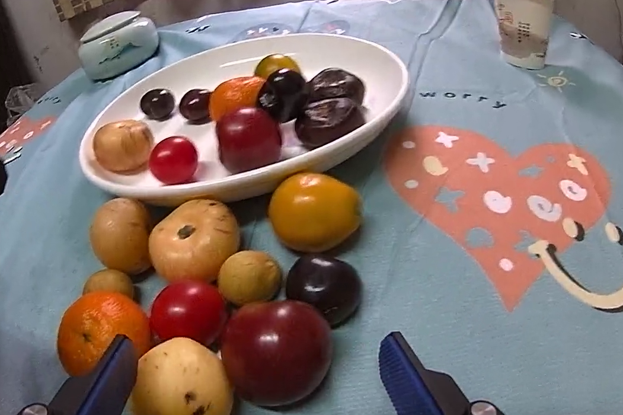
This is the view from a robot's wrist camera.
Prompt: Please estimate how far the paper cup at pixel (522, 27) lies from the pale green lidded jar at pixel (117, 42). No need to be exact.
Response: 21 inches

Prompt: Please determine how far apart the yellow-orange fruit at pixel (315, 211) and the yellow spotted fruit at pixel (181, 389) are. No need to be exact.
Response: 4 inches

Prompt: How far apart, point to point, are the big red plum at pixel (276, 353) and the white plate at pixel (386, 57)? No need to be exact.
Response: 10 inches

Prompt: Camera-to-pale green lidded jar range? No need to be exact.
Response: 18 inches

